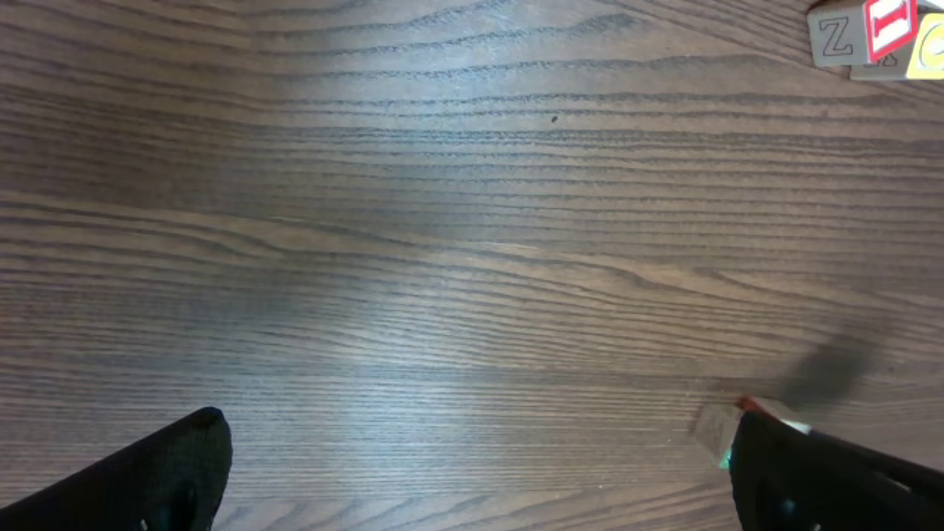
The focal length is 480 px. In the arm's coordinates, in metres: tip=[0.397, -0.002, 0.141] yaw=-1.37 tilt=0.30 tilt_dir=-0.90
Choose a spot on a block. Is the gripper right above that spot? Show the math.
Block: pixel (860, 28)
Where the gripper would land: (390, 241)
Gap right in the picture ≈ 0.225 m
Gap up in the picture ≈ 0.101 m
Picture right, in the arm's axes = (cos(yaw), sin(yaw)) = (cos(-1.37), sin(-1.37)) = (0.199, -0.980)
Picture up, in the arm's axes = (-sin(yaw), cos(yaw)) = (0.980, 0.199)
Move = gap right × picture right + gap up × picture up = 0.225 × (0.199, -0.980) + 0.101 × (0.980, 0.199) = (0.144, -0.200) m
Target = tip + move = (0.397, -0.002) + (0.144, -0.200) = (0.541, -0.202) m
Length of the move = √(0.144² + (-0.200)²) = 0.246 m
Lined up (within 0.02 m)? 0.246 ≥ 0.02, so no
